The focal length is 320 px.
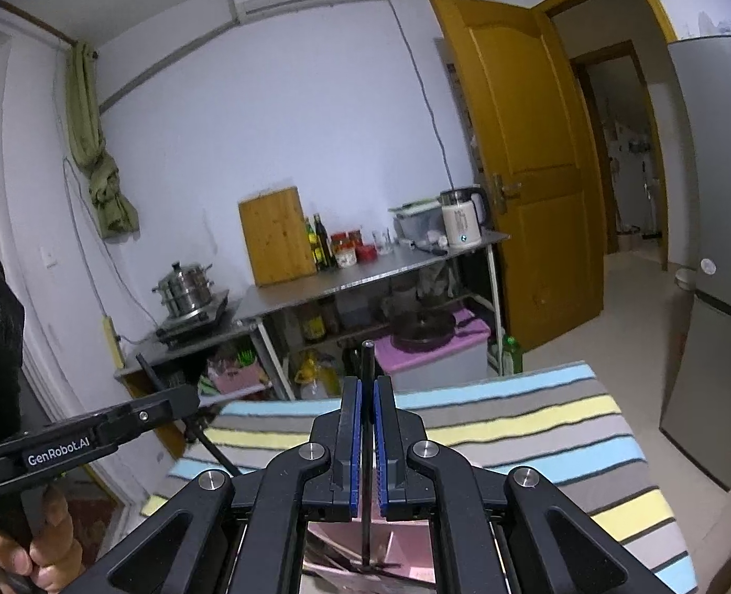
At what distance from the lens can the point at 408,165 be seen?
1596mm

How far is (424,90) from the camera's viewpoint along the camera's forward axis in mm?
1489

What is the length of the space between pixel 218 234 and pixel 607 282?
278.3cm

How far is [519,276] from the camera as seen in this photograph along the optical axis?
1496 mm

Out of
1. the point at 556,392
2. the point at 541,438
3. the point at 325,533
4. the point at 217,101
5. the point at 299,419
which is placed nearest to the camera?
the point at 325,533

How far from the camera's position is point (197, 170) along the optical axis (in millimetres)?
1406

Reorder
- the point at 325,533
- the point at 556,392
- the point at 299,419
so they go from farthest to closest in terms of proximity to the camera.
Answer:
the point at 299,419
the point at 556,392
the point at 325,533

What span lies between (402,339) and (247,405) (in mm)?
898

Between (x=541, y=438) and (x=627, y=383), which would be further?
(x=627, y=383)

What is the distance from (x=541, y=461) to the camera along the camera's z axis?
32.5 cm

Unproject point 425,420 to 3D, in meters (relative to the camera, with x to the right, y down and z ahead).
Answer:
(0.097, 0.198, 0.488)

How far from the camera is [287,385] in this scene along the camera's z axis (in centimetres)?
131.6

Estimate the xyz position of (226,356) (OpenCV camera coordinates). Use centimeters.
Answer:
(-59.0, 24.9, 126.1)

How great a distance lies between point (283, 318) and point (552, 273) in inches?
56.17

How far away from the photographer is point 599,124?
2199 millimetres

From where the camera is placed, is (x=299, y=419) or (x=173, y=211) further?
(x=173, y=211)

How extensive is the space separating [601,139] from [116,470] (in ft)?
14.044

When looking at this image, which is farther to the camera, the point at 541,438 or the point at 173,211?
the point at 173,211

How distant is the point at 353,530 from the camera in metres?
0.220

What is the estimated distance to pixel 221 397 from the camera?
1.238 m

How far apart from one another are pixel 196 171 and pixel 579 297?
2277mm

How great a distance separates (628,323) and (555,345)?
0.583 metres

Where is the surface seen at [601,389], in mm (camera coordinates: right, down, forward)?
(385, 148, 405)
